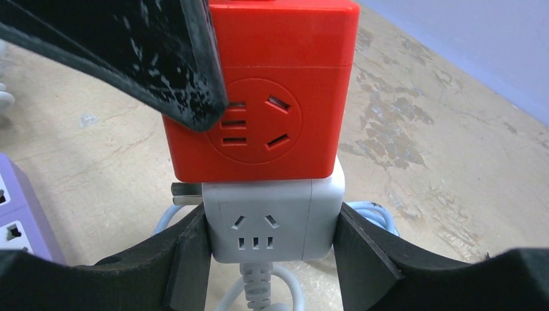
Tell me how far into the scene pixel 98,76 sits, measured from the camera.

0.068 meters

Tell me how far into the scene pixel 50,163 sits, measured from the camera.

0.255 meters

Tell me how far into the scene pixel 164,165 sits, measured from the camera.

0.278 meters

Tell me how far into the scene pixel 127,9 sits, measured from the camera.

0.060 meters

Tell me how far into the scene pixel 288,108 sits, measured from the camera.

0.091 meters

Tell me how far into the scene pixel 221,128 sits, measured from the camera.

0.091 meters

